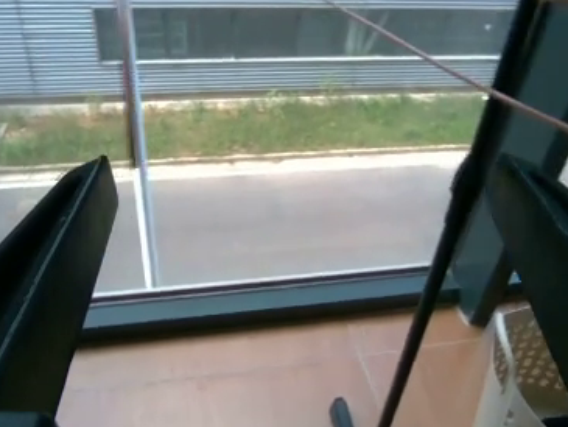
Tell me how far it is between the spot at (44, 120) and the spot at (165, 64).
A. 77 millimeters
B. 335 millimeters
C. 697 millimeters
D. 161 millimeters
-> B.
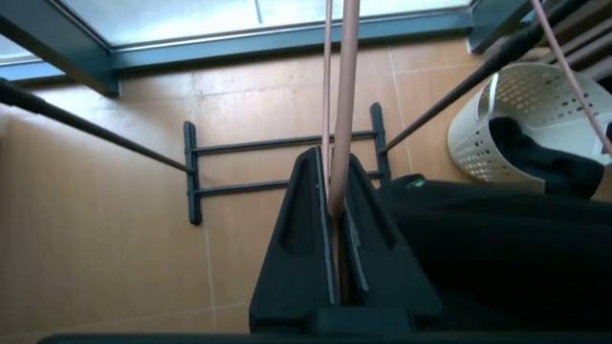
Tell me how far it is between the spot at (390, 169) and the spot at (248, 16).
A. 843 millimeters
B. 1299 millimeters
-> A.
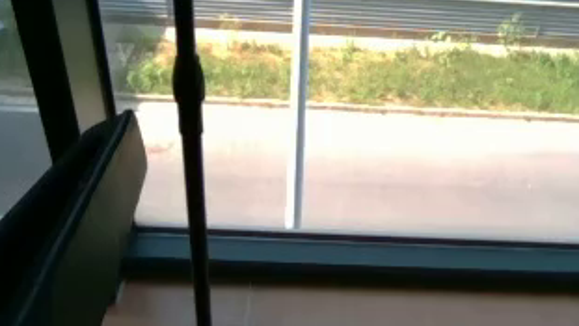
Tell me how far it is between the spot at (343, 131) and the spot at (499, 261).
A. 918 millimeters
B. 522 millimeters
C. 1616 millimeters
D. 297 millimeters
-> B.
